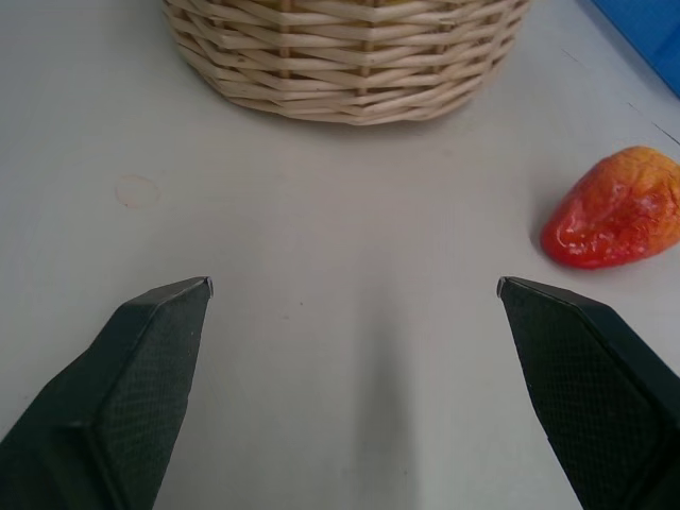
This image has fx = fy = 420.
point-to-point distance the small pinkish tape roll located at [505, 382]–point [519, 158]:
Not visible.
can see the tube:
No.
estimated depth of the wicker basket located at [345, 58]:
6.7 inches.
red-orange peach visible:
Yes.
